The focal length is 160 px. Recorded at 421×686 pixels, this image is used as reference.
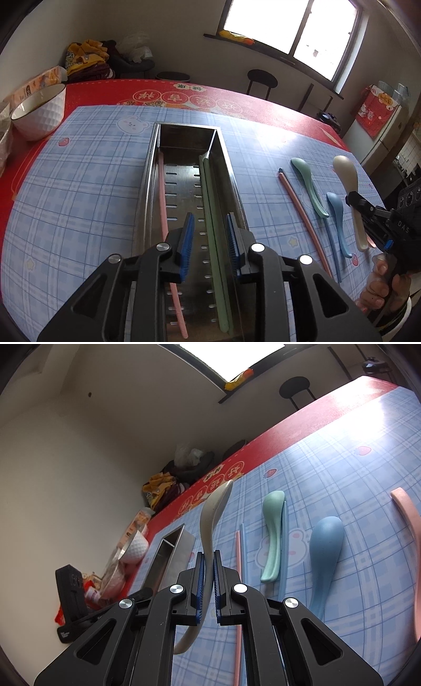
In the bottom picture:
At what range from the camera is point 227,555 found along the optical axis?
234mm

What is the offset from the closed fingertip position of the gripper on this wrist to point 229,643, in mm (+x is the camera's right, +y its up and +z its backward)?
(22, -93, -1)

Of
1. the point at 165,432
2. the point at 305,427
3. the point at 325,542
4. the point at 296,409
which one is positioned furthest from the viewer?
the point at 165,432

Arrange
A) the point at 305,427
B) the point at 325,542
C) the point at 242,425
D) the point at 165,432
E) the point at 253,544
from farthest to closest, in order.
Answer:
the point at 165,432
the point at 242,425
the point at 305,427
the point at 253,544
the point at 325,542

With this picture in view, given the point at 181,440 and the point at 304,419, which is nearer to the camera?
the point at 304,419

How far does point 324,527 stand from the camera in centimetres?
12.8

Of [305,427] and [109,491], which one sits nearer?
[305,427]

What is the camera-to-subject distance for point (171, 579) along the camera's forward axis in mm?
254

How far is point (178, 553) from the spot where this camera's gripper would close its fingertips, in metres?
0.169

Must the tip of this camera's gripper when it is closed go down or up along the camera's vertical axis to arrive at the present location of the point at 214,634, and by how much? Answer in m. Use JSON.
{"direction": "down", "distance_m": 0.096}

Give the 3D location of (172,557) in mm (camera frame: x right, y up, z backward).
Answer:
(-61, -67, -273)

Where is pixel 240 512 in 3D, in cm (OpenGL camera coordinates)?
(5.6, 1.0, -27.8)

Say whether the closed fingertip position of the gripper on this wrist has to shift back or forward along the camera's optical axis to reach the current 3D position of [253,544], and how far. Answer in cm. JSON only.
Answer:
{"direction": "forward", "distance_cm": 7.7}

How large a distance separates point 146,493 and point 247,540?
1.055 meters

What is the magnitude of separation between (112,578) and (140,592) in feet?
1.184

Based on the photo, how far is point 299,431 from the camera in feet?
0.946

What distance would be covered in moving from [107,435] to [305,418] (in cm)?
140.8

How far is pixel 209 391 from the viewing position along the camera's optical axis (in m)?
0.902

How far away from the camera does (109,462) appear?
100.8cm

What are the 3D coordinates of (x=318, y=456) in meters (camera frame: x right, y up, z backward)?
(0.175, 0.098, -0.199)

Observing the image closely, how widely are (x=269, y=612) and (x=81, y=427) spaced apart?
5.152ft

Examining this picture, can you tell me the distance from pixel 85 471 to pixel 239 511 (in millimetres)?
1107

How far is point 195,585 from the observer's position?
8.1 cm

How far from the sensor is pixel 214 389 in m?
0.886

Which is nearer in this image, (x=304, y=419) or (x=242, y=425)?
(x=304, y=419)

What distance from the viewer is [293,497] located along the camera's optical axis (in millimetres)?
199

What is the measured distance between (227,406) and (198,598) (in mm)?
1229
